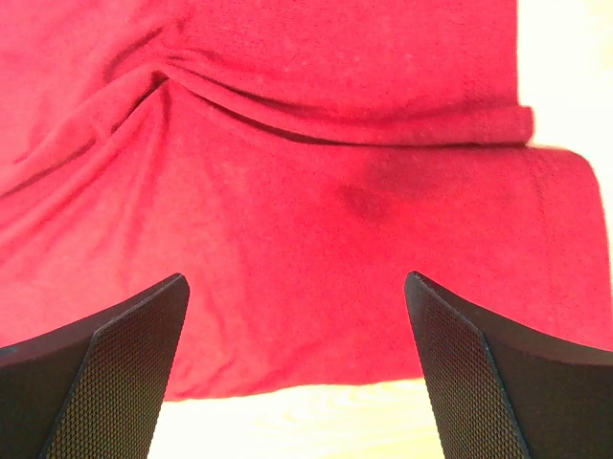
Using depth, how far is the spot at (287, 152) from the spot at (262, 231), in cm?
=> Looks like 5.5 centimetres.
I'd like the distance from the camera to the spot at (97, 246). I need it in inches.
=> Approximately 11.3 inches.
